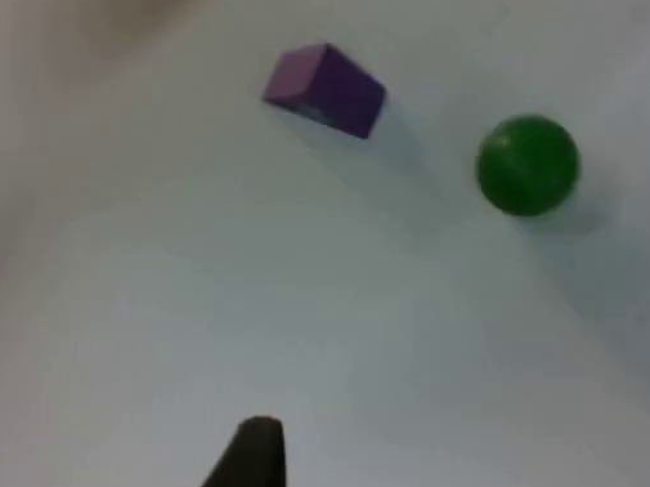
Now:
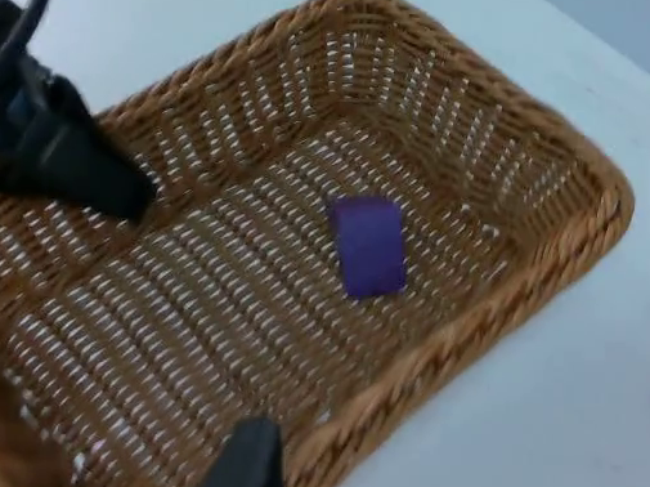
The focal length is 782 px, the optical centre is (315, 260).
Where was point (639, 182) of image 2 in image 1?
out of view
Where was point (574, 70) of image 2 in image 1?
out of view
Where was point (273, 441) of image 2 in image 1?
on the gripper
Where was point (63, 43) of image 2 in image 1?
out of view
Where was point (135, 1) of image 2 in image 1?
out of view
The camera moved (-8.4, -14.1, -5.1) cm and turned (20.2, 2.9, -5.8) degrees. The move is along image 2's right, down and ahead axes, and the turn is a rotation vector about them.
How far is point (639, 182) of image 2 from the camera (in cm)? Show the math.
In image 1: out of view, so can't triangulate
Estimated depth ≈ 63.4 cm
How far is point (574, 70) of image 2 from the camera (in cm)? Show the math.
In image 1: out of view, so can't triangulate
Estimated depth ≈ 70.8 cm
